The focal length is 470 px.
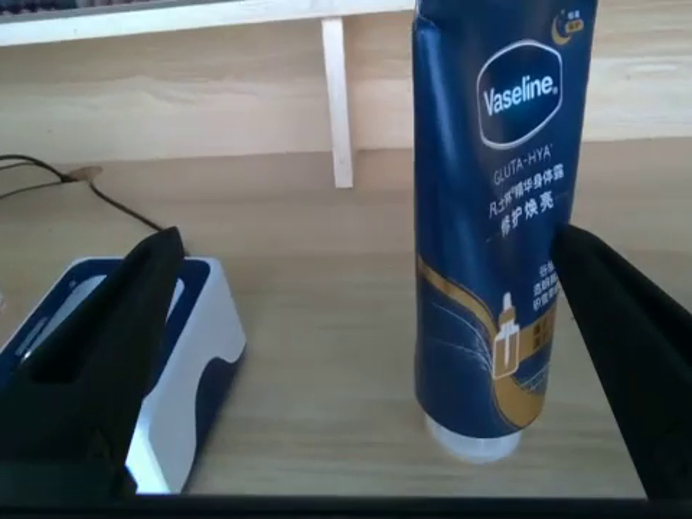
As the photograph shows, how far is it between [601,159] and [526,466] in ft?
1.16

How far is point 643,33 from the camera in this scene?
0.43 m

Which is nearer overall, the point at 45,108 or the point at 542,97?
the point at 542,97

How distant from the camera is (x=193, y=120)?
20.32 inches

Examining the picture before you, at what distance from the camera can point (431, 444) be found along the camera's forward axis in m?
0.22

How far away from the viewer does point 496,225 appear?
15.2 cm

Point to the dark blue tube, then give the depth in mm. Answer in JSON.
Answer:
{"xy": [496, 216], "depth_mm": 151}

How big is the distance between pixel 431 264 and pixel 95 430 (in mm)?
113

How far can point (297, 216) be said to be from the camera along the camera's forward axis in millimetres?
410

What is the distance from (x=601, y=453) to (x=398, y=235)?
0.21 meters

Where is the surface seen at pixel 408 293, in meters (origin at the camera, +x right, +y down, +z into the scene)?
(0.042, 0.023, 0.315)

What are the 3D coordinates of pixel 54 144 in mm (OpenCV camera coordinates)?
(-359, -141, 569)

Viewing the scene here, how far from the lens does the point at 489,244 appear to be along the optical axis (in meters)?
0.15

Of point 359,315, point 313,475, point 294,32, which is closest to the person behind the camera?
point 313,475

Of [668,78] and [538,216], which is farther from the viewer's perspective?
[668,78]

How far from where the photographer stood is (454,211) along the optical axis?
0.485 feet

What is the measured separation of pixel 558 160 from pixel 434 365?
8.7 centimetres

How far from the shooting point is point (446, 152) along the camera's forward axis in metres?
0.14
